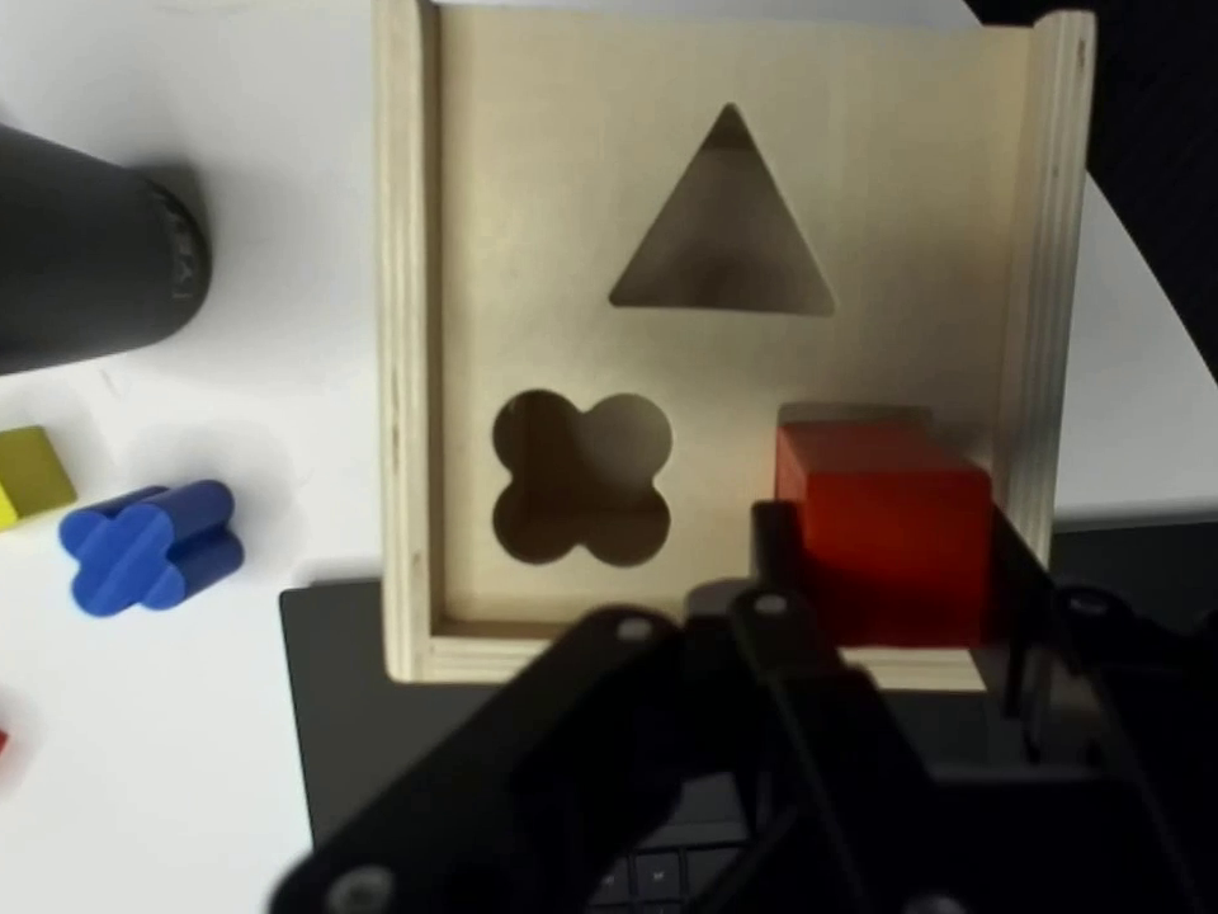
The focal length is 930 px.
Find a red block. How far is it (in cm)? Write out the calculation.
Location: (895, 499)
Opposite edges: (802, 534), (990, 534)
Span in the image = 990 − 802 = 188 px
Actual span ≈ 2.9 cm
Depth = focal length × actual span ÷ span in the image = 930 × 2.9 ÷ 188 = 14.3 cm
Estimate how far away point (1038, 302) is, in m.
0.191
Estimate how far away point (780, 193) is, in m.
0.192
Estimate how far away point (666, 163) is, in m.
0.191
